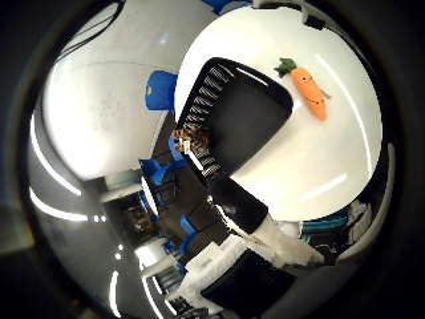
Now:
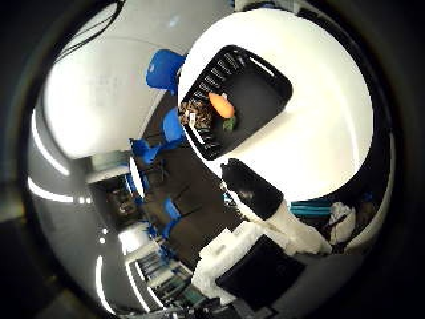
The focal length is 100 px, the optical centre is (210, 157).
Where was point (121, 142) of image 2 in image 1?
[132, 162]
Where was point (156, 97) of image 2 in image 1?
[160, 117]
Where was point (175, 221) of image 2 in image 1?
[190, 236]
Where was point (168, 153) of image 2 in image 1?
[178, 171]
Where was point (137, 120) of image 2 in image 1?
[145, 140]
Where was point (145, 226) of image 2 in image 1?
[161, 241]
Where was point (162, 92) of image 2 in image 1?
[165, 112]
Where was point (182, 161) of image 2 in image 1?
[192, 177]
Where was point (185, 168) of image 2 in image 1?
[195, 183]
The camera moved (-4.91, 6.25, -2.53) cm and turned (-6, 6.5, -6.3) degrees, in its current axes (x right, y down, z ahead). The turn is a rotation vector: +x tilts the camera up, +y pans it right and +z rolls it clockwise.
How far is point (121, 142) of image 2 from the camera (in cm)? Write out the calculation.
Same point in image 1: (132, 162)
Lens distortion: too large to triangulate
Depth ≈ 290.1 cm
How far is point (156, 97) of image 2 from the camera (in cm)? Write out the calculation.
Same point in image 1: (160, 117)
Lens distortion: too large to triangulate
Depth ≈ 200.4 cm
